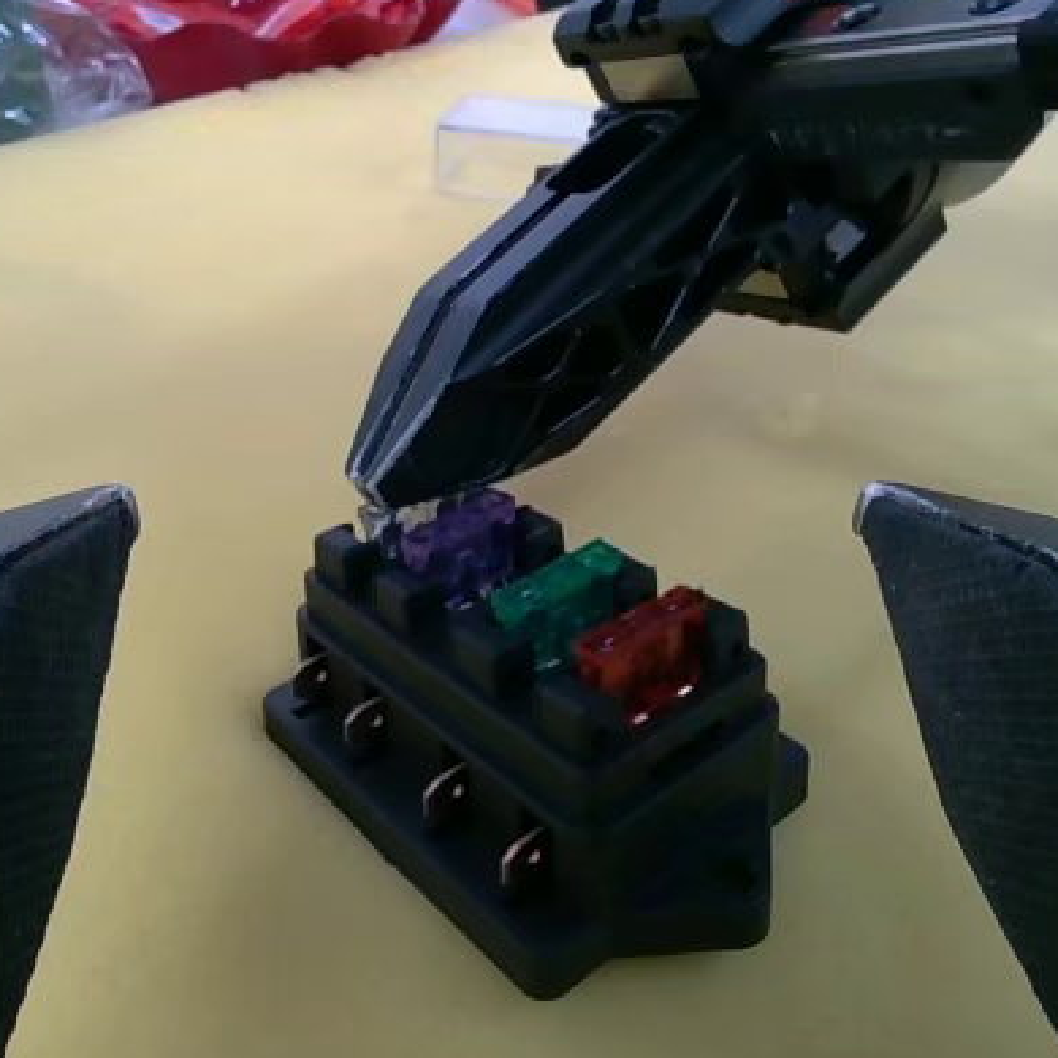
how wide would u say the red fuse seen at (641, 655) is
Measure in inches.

0.4 in.

